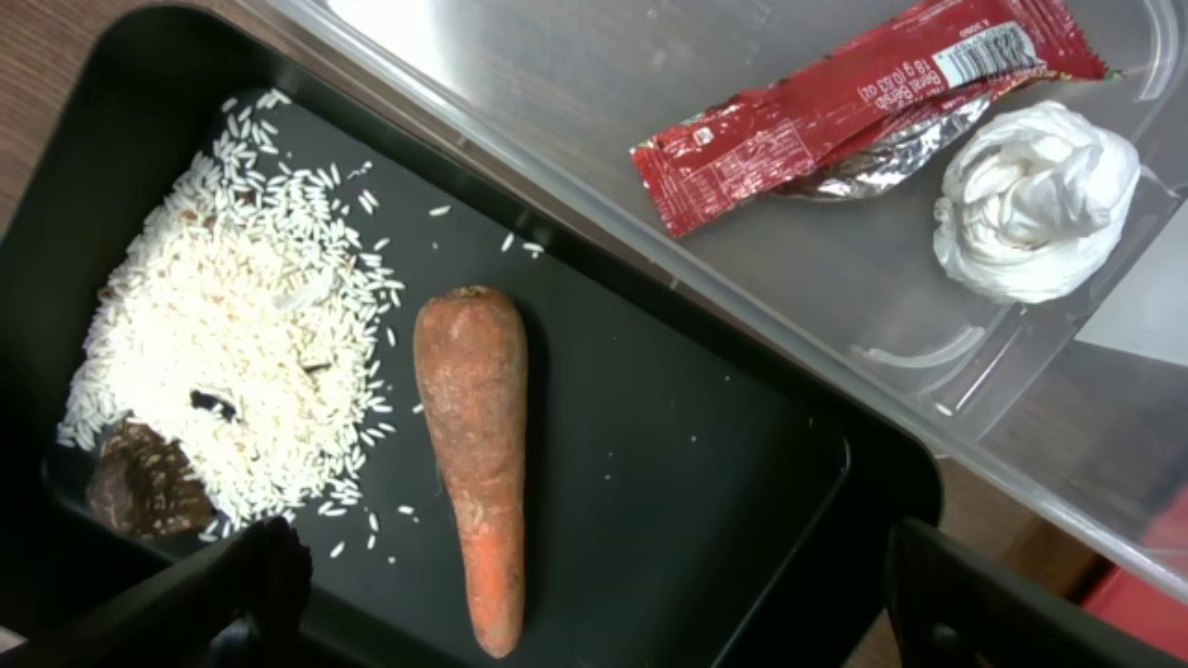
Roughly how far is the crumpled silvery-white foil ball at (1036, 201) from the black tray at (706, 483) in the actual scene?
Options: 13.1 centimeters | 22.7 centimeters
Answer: 13.1 centimeters
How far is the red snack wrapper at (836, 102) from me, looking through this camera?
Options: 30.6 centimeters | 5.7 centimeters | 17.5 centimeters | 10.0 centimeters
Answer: 17.5 centimeters
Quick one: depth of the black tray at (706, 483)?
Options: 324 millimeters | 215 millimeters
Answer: 215 millimeters
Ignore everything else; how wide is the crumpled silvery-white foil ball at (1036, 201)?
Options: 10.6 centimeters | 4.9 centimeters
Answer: 4.9 centimeters
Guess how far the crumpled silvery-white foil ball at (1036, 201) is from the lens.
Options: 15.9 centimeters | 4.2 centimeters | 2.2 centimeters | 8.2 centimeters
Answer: 15.9 centimeters
